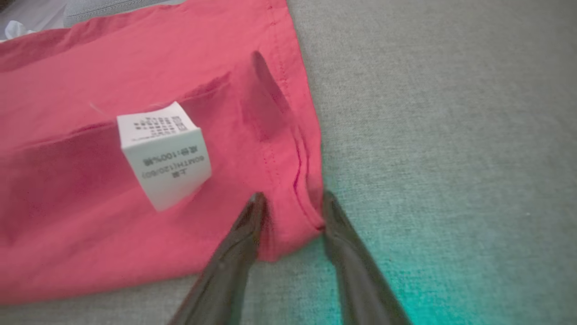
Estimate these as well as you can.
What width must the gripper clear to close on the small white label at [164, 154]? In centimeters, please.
2.9
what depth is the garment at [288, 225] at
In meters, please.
0.095
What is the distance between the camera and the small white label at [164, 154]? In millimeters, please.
85
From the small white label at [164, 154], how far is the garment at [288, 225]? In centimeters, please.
5.7
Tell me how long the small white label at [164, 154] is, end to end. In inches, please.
1.6
